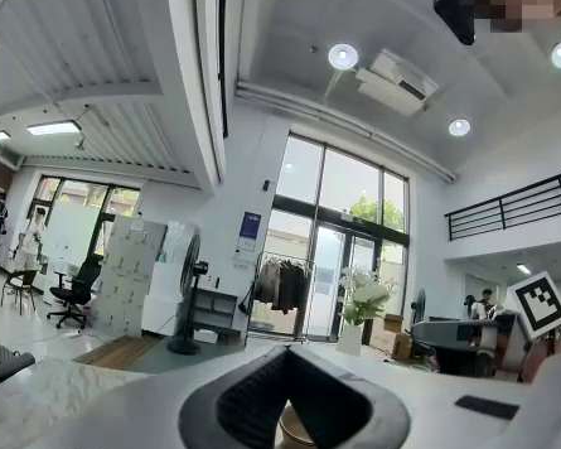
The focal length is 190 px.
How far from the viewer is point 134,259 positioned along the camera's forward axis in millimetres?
2383

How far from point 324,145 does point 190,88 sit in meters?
3.594

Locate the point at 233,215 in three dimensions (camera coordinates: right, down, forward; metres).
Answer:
(-0.805, -0.173, 3.283)

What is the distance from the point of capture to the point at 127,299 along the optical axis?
2.190 metres

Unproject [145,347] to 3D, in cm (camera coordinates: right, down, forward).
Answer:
(-167.1, 143.1, 174.4)

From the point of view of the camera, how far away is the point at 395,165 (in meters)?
4.558

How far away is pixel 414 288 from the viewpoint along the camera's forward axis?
3.601m

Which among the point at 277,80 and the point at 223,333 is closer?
the point at 223,333

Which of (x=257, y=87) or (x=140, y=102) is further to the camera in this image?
(x=257, y=87)

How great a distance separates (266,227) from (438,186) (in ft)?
17.092

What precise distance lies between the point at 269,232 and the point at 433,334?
342.9 cm

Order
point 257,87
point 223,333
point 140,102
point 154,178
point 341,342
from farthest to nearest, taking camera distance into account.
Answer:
1. point 257,87
2. point 154,178
3. point 223,333
4. point 140,102
5. point 341,342

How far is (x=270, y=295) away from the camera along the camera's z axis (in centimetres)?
287.0

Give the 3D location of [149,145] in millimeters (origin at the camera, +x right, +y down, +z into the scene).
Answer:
(-2001, -1273, 2592)

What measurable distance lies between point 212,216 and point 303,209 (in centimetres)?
174.8

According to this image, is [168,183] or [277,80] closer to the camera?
[168,183]

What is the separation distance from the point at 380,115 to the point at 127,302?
263.26 inches

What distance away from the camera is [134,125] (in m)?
2.148

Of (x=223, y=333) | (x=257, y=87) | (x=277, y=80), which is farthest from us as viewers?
(x=277, y=80)

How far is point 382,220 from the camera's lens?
424.8cm

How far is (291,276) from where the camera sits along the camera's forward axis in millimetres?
2952

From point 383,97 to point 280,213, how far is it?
337.6cm

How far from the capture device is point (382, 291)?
455 millimetres
